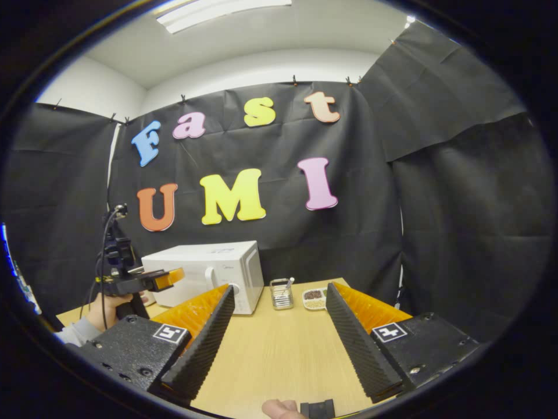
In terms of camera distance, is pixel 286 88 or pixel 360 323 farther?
pixel 286 88

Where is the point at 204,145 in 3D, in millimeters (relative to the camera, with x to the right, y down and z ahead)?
(-437, -429, 976)

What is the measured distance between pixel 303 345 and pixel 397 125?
112.3cm

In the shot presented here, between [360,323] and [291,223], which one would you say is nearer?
[360,323]

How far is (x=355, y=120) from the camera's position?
3.055 feet

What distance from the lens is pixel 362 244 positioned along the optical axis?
34.84 inches

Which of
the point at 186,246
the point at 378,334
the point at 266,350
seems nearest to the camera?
the point at 378,334

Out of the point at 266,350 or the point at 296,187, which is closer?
the point at 266,350

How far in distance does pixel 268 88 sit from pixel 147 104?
1414mm

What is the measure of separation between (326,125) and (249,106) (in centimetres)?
49.5

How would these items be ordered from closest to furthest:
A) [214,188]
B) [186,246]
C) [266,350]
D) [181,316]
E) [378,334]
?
[378,334] < [181,316] < [266,350] < [186,246] < [214,188]

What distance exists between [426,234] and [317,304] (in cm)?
61.9

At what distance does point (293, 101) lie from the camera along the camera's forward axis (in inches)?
38.52

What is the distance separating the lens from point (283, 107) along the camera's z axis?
97.9 centimetres

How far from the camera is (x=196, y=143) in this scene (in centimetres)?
98.4

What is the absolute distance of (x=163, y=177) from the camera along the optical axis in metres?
0.956

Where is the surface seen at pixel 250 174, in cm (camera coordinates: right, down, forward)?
(-14.9, -20.9, 96.5)

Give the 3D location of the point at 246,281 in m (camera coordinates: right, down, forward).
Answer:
(-0.105, 0.269, 0.560)

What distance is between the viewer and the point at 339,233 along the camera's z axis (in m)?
0.901

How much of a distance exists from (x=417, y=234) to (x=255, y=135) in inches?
41.19

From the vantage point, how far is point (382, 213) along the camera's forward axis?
34.58 inches

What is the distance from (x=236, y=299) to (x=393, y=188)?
964 millimetres

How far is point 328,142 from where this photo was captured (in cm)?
93.2
